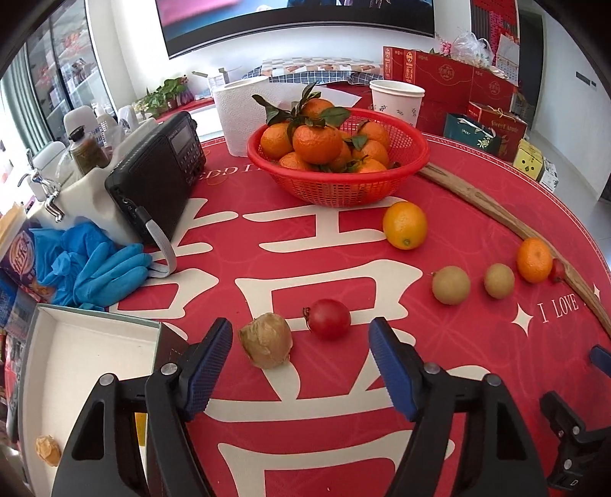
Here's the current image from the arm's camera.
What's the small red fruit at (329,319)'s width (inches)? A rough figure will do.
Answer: 1 in
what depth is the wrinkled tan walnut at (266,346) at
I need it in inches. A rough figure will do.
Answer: 4 in
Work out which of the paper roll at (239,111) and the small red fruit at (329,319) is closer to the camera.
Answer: The small red fruit
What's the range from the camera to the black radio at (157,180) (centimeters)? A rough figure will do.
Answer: 17 cm
